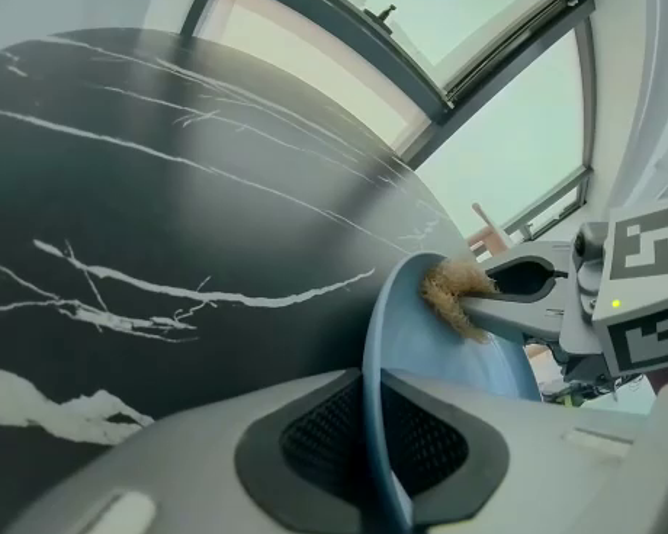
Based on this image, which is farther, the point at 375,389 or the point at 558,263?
the point at 558,263

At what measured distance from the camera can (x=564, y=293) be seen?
10.6cm

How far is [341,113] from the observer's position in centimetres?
39.1

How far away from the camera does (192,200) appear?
115 millimetres

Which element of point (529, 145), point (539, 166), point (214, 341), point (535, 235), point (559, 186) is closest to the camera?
point (214, 341)

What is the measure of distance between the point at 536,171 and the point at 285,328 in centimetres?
203.6

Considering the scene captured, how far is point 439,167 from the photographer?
1.031 m

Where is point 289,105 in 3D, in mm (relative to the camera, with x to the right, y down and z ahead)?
(-68, -227, 269)

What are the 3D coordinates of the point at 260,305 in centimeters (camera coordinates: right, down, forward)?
(-3.7, 1.9, 10.8)

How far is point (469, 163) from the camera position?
1031mm

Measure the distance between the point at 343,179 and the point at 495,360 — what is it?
0.253 metres

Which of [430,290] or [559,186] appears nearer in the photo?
[430,290]

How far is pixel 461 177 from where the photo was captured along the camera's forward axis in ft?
3.695

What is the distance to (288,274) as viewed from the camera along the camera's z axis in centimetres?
12.7

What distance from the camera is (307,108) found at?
30.0 centimetres

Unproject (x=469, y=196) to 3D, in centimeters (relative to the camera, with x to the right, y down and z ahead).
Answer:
(92.7, -49.3, 129.9)

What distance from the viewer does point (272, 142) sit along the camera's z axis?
0.191 metres

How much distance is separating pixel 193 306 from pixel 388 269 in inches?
5.79

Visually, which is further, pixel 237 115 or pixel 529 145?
pixel 529 145

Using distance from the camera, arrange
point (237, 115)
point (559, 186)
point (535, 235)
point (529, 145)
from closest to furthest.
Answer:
point (237, 115), point (529, 145), point (559, 186), point (535, 235)

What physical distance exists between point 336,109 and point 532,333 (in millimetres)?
477

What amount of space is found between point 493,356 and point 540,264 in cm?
10.5

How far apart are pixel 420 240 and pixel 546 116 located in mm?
1464
